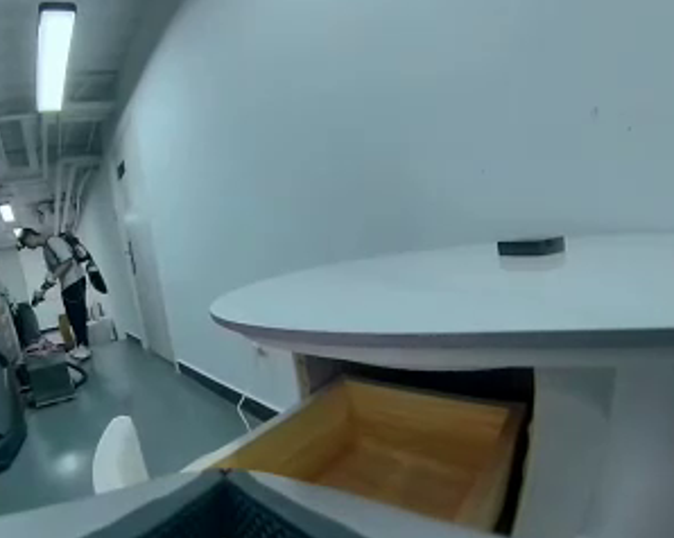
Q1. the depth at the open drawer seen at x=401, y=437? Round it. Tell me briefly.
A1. Estimated at 0.4m.

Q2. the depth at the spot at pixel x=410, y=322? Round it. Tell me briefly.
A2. Estimated at 0.2m.

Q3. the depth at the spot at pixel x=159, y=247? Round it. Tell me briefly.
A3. Estimated at 2.2m.

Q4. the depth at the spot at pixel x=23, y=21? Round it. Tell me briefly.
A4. Estimated at 1.3m.

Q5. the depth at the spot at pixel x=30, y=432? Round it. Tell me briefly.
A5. Estimated at 1.3m.

